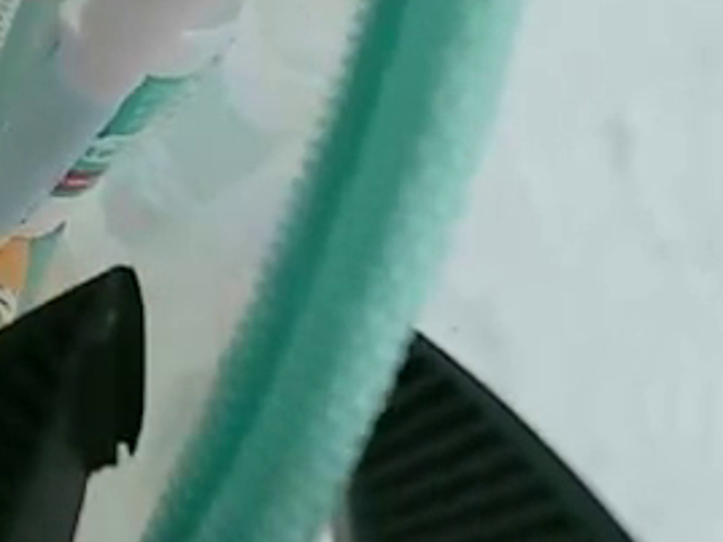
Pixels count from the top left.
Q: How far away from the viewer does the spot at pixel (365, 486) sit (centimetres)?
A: 10.5 centimetres
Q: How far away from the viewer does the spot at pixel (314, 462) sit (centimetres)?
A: 11.1 centimetres
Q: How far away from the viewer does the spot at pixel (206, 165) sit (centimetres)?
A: 26.1 centimetres
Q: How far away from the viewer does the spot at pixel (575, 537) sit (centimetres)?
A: 9.9 centimetres
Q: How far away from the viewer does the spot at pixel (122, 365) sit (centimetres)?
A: 13.4 centimetres
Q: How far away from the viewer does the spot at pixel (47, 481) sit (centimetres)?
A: 10.6 centimetres
